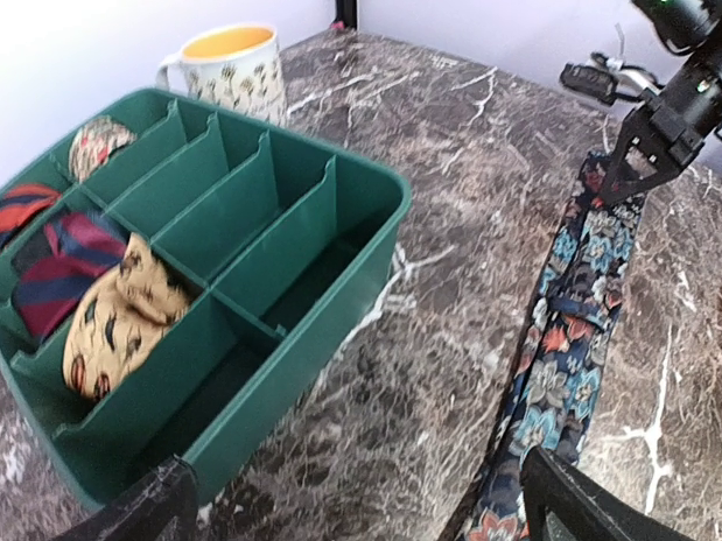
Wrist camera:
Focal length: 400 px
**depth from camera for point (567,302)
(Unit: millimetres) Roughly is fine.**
252 mm.

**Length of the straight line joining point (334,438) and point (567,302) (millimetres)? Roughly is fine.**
179 mm.

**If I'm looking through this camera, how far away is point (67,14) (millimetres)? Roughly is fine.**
290 mm.

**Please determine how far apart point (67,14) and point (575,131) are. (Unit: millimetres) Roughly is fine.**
602 mm.

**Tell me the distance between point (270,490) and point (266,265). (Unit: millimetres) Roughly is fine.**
133 mm.

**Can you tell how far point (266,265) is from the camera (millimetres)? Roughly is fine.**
237 mm.

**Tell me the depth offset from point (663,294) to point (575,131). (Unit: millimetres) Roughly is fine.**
141 mm.

